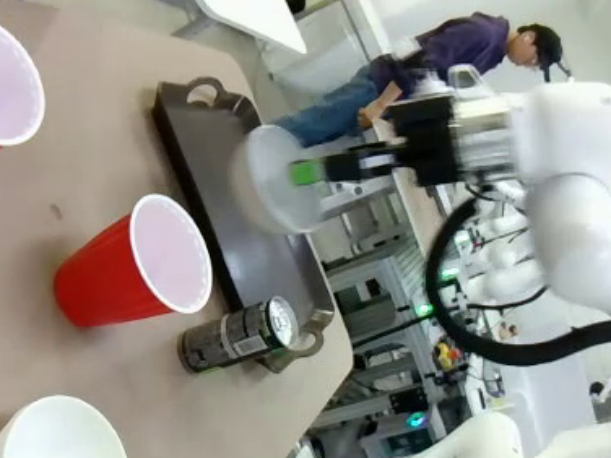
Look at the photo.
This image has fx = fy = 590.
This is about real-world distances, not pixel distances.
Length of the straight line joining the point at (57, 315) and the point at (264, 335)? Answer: 19.6 centimetres
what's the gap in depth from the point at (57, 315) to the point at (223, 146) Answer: 35.4 centimetres
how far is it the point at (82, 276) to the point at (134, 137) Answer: 26.7 centimetres
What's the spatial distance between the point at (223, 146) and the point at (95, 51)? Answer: 23.5 centimetres
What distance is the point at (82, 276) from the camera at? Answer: 44.4 centimetres
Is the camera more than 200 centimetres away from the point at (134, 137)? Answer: No
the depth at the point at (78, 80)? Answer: 61.0 centimetres
